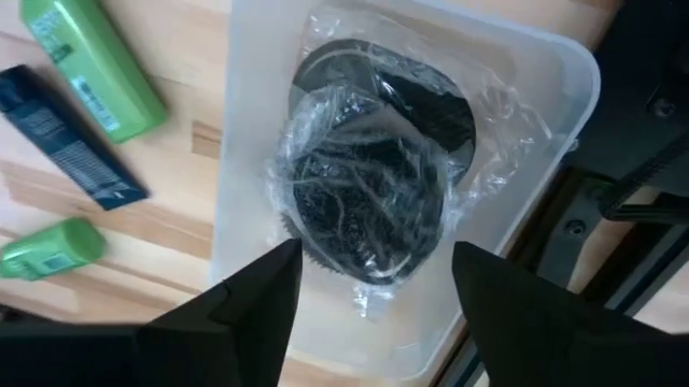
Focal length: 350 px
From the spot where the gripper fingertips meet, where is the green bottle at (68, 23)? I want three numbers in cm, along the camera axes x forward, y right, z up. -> (6.8, -15.2, 10.7)
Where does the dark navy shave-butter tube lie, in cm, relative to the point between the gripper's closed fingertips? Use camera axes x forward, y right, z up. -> (9.8, -19.5, 7.2)
